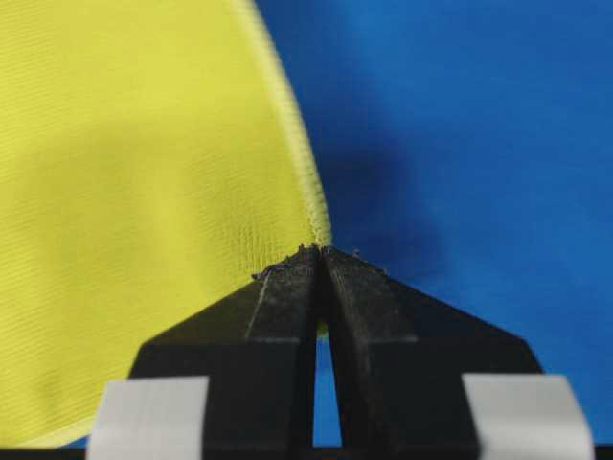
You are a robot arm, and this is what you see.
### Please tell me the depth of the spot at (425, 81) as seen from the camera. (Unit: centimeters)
I'd estimate 25.0 centimeters.

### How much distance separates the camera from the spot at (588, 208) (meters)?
It's roughly 0.246 meters from the lens.

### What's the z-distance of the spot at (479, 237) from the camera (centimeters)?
24.1 centimeters from the camera.

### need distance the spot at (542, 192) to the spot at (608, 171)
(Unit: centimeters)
~2.9 centimeters

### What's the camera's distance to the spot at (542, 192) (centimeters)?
The spot at (542, 192) sits about 24.6 centimeters away.

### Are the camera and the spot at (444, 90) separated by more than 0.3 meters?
nope

